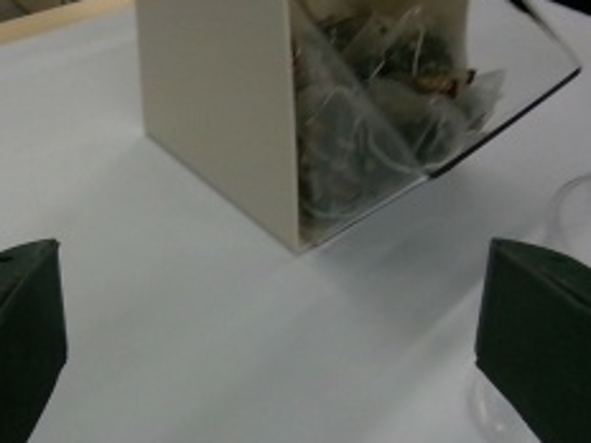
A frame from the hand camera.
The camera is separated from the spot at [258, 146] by 25.1 centimeters.
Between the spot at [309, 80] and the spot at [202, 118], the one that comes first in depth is the spot at [309, 80].
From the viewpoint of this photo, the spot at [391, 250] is 28.2 centimeters away.
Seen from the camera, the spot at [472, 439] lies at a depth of 21.7 centimeters.
